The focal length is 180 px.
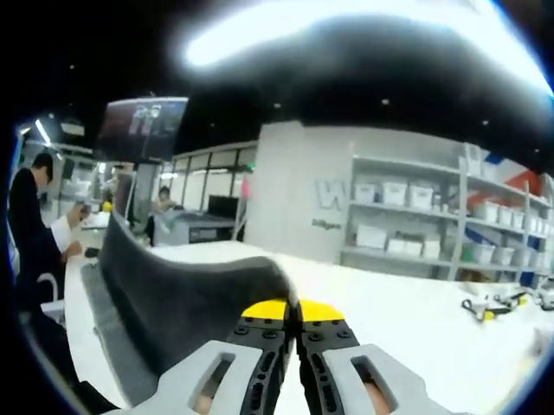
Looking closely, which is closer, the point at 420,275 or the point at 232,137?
the point at 420,275

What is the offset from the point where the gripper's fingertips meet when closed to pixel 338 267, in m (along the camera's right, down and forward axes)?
(0.275, 0.245, 0.873)

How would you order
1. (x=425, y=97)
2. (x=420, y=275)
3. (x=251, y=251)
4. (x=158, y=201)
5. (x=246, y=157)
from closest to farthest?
(x=251, y=251) < (x=425, y=97) < (x=420, y=275) < (x=158, y=201) < (x=246, y=157)

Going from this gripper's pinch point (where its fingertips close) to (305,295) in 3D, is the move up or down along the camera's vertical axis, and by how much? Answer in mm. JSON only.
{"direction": "down", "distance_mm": 220}

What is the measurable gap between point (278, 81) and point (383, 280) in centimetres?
262.2

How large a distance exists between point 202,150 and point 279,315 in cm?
542.3

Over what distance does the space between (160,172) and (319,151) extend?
227.30 inches

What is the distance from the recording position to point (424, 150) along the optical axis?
216.1 cm

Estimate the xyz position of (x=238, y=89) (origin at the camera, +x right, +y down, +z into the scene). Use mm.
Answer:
(-795, -1981, 2307)

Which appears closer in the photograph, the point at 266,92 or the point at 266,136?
the point at 266,92

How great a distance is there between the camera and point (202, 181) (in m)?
4.562

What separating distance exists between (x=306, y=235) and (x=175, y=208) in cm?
213.6

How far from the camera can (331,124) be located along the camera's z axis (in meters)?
2.780

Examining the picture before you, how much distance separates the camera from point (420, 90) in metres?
1.393

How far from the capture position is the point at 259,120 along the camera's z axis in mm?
3248

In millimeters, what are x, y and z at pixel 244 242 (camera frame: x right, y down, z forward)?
(-798, 485, 3204)

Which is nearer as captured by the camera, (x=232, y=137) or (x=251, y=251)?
(x=251, y=251)

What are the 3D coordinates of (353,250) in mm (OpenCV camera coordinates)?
(753, 407, 2031)

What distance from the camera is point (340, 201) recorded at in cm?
269.2

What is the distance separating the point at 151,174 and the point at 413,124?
7.353 metres

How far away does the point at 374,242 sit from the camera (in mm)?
2142

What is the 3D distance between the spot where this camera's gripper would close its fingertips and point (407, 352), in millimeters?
386

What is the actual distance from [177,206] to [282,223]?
1.770 metres

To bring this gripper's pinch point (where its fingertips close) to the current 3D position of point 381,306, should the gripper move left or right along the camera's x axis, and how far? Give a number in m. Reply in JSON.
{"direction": "right", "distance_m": 0.303}

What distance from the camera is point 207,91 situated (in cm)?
231.1

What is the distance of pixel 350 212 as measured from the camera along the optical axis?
8.589ft

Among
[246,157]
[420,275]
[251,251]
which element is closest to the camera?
[251,251]
